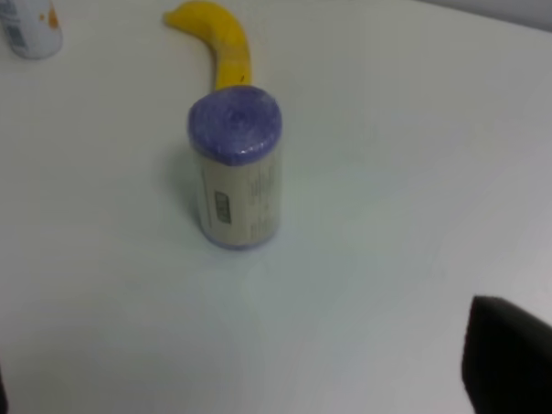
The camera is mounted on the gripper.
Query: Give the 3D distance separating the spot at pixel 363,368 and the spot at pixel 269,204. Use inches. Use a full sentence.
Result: The distance separating the spot at pixel 363,368 and the spot at pixel 269,204 is roughly 5.2 in.
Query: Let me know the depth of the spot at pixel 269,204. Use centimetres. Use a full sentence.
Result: In camera coordinates, the spot at pixel 269,204 has a depth of 40.3 cm.
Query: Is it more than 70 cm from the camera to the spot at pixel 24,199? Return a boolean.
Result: False
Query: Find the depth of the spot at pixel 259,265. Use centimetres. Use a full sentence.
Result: In this image, the depth of the spot at pixel 259,265 is roughly 43.1 cm.
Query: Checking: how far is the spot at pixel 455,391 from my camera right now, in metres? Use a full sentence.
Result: In this image, the depth of the spot at pixel 455,391 is roughly 0.378 m.
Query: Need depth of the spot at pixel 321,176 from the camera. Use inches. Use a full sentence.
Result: The spot at pixel 321,176 sits 19.2 in from the camera.
